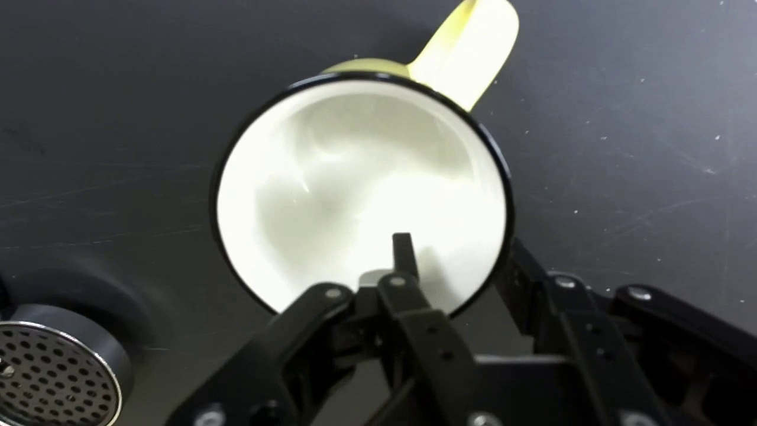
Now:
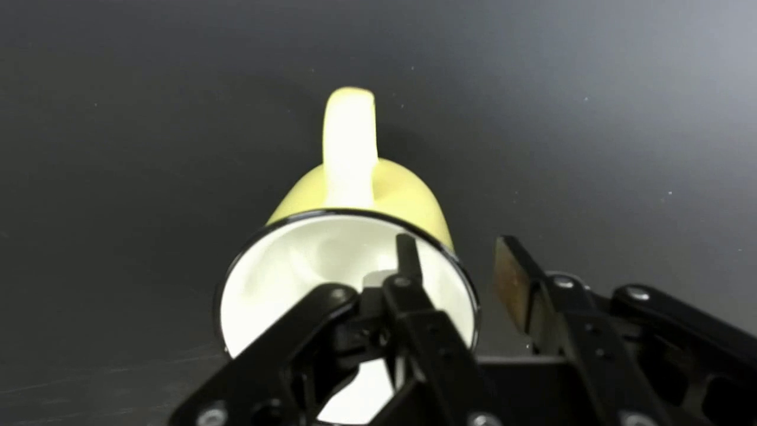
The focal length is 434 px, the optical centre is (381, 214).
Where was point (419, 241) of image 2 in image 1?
moved
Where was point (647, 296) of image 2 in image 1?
on the gripper
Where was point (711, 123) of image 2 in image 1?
out of view
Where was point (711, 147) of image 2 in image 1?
out of view
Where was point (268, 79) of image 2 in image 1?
out of view
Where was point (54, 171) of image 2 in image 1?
out of view
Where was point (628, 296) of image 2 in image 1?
on the gripper
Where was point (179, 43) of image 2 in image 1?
out of view
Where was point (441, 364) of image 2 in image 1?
on the gripper
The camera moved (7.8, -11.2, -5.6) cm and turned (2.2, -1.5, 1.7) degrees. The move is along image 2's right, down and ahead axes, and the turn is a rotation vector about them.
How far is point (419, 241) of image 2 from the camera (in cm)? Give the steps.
In image 1: it moved, so can't triangulate
Estimated depth ~ 16.5 cm
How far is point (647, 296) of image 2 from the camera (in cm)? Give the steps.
In image 1: it moves with the camera, so can't triangulate
Estimated depth ~ 11.7 cm
